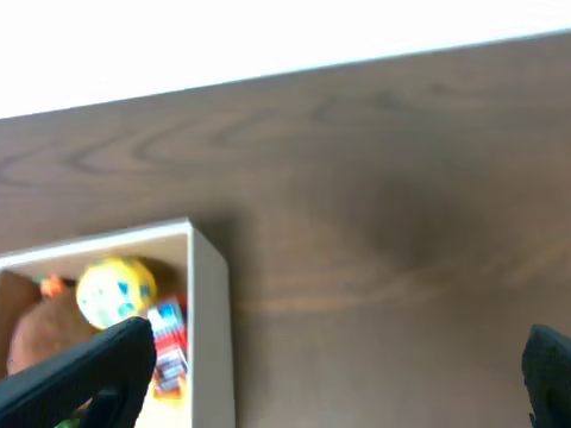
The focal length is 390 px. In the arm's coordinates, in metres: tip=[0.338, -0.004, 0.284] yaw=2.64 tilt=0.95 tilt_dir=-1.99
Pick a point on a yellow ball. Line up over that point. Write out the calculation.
Yellow ball: pixel (115, 293)
Spot straight below the gripper: (371, 410)
Error right in the image ≈ -0.209 m
Error up in the image ≈ 0.083 m
Image right, in the arm's axes = (cos(yaw), sin(yaw)) = (cos(2.64), sin(2.64)) = (-0.877, 0.481)
Image up, in the arm's axes = (-sin(yaw), cos(yaw)) = (-0.481, -0.877)
Move = error right × image right + error up × image up = -0.209 × (-0.877, 0.481) + 0.083 × (-0.481, -0.877) = (0.143, -0.173) m
Target = tip + move = (0.338, -0.004) + (0.143, -0.173) = (0.481, -0.177) m
Distance to move = √(0.143² + (-0.173)²) = 0.224 m
Already lined up (within 0.02 m)? 0.224 ≥ 0.02, so no
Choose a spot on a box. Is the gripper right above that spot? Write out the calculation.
Box: pixel (171, 243)
Spot straight below the gripper: (371, 410)
Error right in the image ≈ -0.172 m
Error up in the image ≈ 0.130 m
Image right, in the arm's axes = (cos(yaw), sin(yaw)) = (cos(2.64), sin(2.64)) = (-0.877, 0.481)
Image up, in the arm's axes = (-sin(yaw), cos(yaw)) = (-0.481, -0.877)
Move = error right × image right + error up × image up = -0.172 × (-0.877, 0.481) + 0.130 × (-0.481, -0.877) = (0.088, -0.197) m
Target = tip + move = (0.338, -0.004) + (0.088, -0.197) = (0.426, -0.201) m
Distance to move = √(0.088² + (-0.197)²) = 0.216 m
Lined up (within 0.02 m)? 0.216 ≥ 0.02, so no
